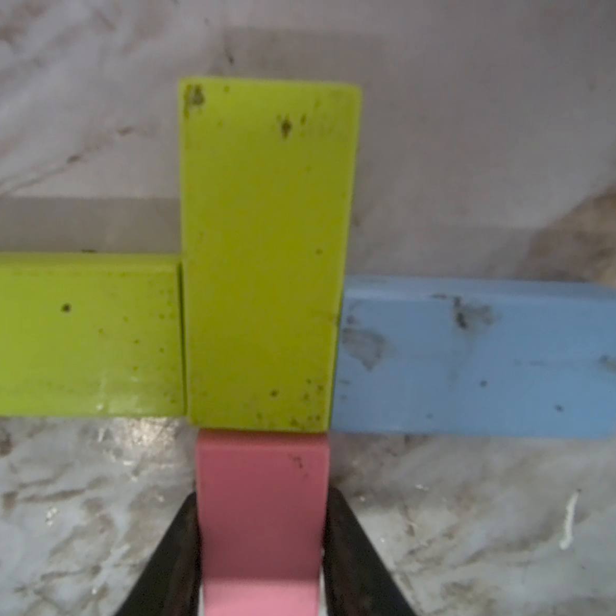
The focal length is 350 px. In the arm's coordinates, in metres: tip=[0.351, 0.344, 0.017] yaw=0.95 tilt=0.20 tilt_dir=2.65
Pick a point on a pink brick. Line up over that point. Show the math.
Pink brick: at (263, 504)
Spot straight below the gripper: (268, 510)
Gap right in the image ≈ 0.000 m
Gap up in the image ≈ 0.016 m
Image right, in the arm's axes = (cos(yaw), sin(yaw)) = (cos(0.95), sin(0.95)) = (0.582, 0.813)
Image up, in the arm's axes = (-sin(yaw), cos(yaw)) = (-0.813, 0.582)
Move = gap right × image right + gap up × image up = 0.000 × (0.582, 0.813) + 0.016 × (-0.813, 0.582) = (-0.013, 0.009) m
Goal = tip + move = (0.351, 0.344) + (-0.013, 0.009) = (0.338, 0.353) m
Distance to move = √((-0.013)² + 0.009²) = 0.016 m
Lined up to begin with (within 0.02 m)? 0.016 < 0.02, so yes
